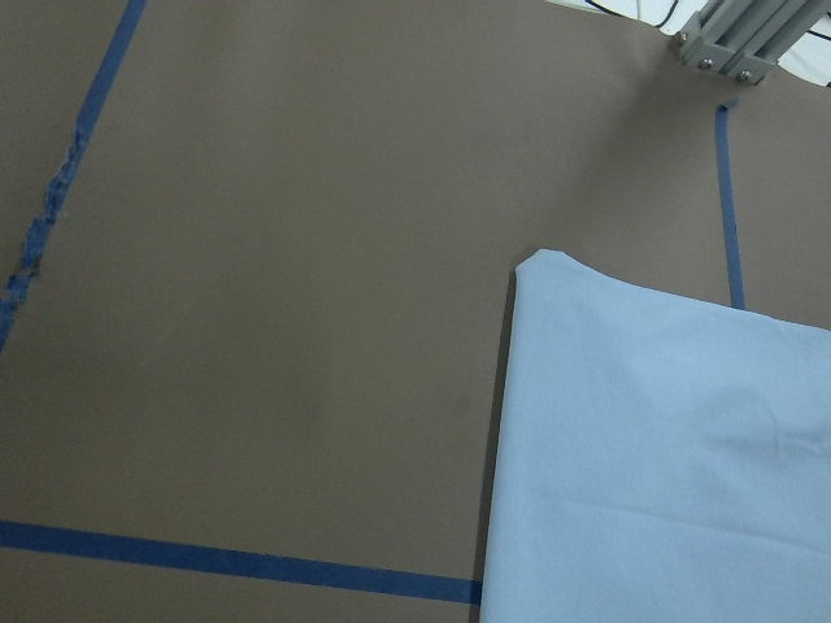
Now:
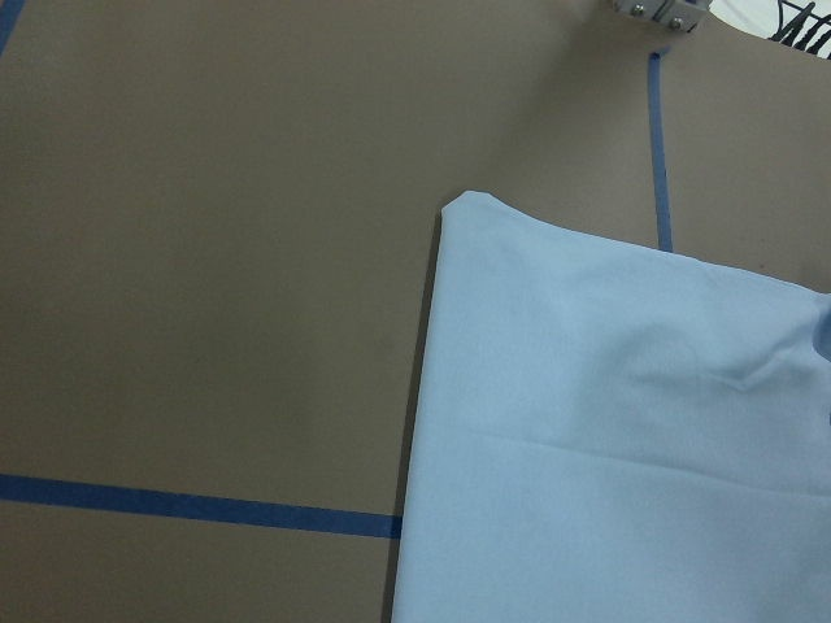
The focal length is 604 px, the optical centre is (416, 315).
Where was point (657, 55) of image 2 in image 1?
[725, 108]
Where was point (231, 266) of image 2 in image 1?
[314, 325]
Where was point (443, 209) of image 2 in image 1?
[517, 268]
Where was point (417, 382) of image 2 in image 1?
[494, 443]
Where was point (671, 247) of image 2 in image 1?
[744, 303]
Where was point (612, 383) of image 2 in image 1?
[689, 446]
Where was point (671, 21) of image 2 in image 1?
[739, 74]
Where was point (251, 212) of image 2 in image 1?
[332, 270]
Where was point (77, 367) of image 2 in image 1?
[169, 426]
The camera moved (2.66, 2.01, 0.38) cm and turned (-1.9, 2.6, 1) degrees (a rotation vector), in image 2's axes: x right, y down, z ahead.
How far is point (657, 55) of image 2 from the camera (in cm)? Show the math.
Match in image 1: (725, 108)
Lens distortion: small
Without the rotation = (725, 108) rotated by (1.9, -2.6, -1) degrees = (691, 85)
Disparity in x = 691 − 657 = 34 px
Pixels from centre = 691 − 416 = 275 px
Depth = (focal length × move right − pixels from centre × move ahead) ÷ disparity = (604 × 2.66 − 275 × 0.38) ÷ 34 = (1606.64 − 104.5) ÷ 34 = 1502.14 ÷ 34 = 44.2 cm
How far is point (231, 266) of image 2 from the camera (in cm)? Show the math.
Match in image 1: (314, 325)
Lens distortion: small
Without the rotation = (314, 325) rotated by (1.9, -2.6, -1) degrees = (286, 307)
Disparity in x = 286 − 231 = 55 px
Pixels from centre = 286 − 416 = -130 px
Depth = (focal length × move right − pixels from centre × move ahead) ÷ disparity = (604 × 2.66 − (-130) × 0.38) ÷ 55 = (1606.64 − (-49.4)) ÷ 55 = 1656.04 ÷ 55 = 30.1 cm
